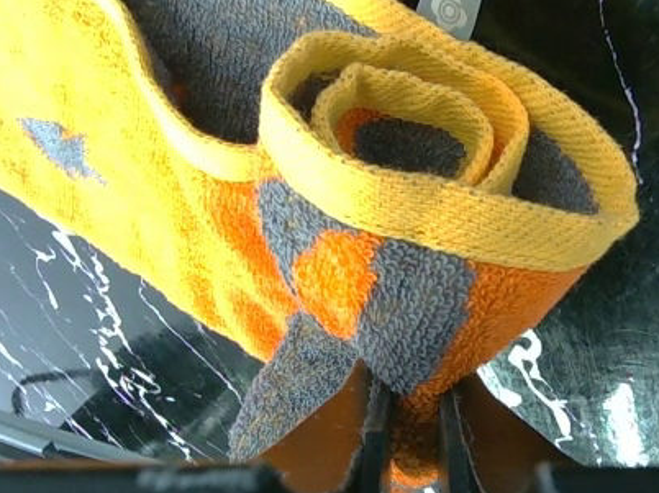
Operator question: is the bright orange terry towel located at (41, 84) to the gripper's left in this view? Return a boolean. True
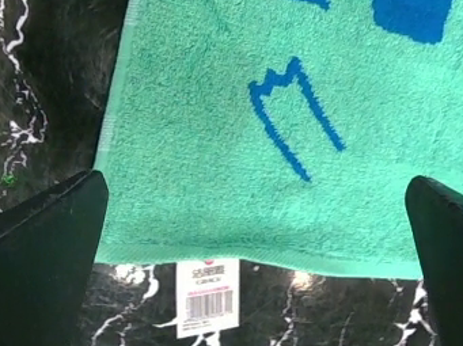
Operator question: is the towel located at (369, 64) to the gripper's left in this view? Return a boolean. False
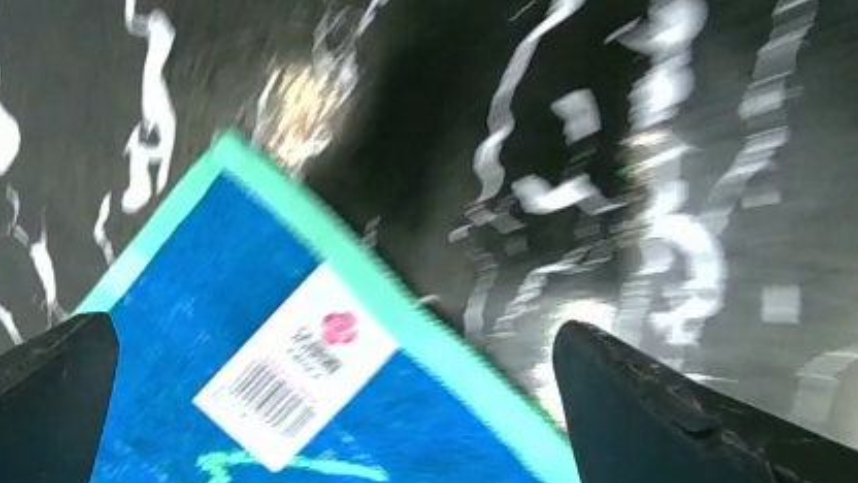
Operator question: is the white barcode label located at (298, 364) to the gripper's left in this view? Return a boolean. True
